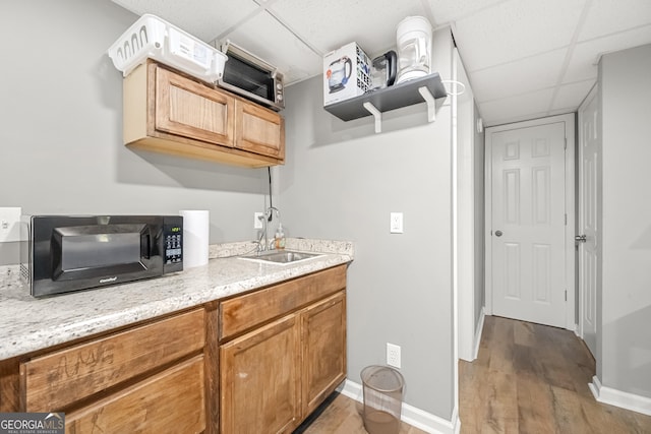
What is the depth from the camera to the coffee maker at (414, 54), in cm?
144.1
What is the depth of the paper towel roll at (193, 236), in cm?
147.5
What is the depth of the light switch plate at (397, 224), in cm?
170.5
